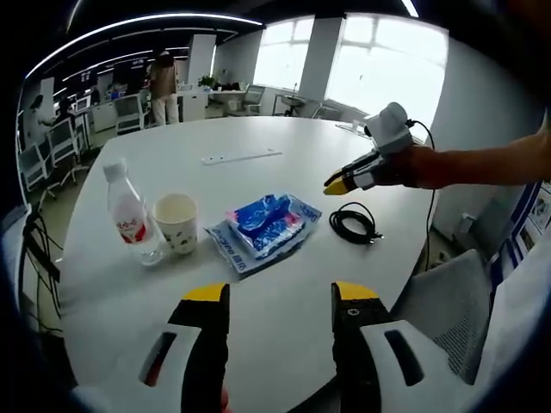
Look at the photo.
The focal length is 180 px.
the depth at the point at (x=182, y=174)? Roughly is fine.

0.45m

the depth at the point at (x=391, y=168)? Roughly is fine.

0.25m

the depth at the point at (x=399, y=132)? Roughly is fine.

0.21m

